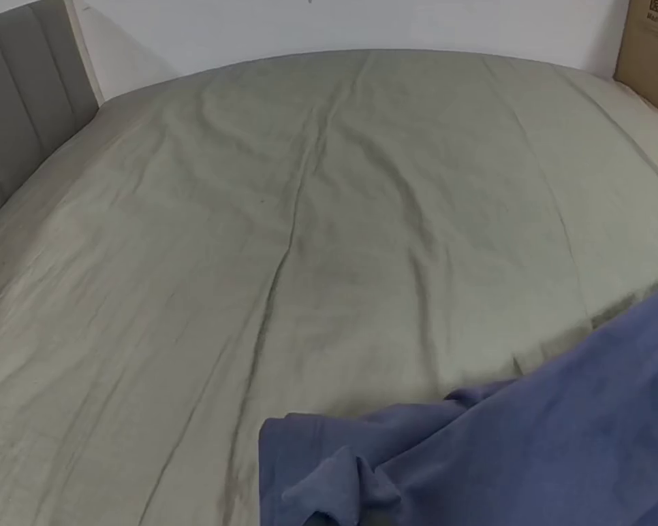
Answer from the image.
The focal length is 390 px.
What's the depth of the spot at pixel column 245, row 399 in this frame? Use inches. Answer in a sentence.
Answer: Looking through the camera, the spot at pixel column 245, row 399 is about 8.7 inches away.
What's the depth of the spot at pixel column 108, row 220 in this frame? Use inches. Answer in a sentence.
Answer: Looking through the camera, the spot at pixel column 108, row 220 is about 16.0 inches away.
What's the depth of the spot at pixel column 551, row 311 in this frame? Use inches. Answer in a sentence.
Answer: Looking through the camera, the spot at pixel column 551, row 311 is about 10.0 inches away.
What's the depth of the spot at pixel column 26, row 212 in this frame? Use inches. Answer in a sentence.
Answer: Looking through the camera, the spot at pixel column 26, row 212 is about 19.2 inches away.
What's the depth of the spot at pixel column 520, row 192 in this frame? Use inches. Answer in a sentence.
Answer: Looking through the camera, the spot at pixel column 520, row 192 is about 14.8 inches away.
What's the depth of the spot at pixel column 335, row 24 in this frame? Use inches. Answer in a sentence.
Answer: Looking through the camera, the spot at pixel column 335, row 24 is about 35.8 inches away.
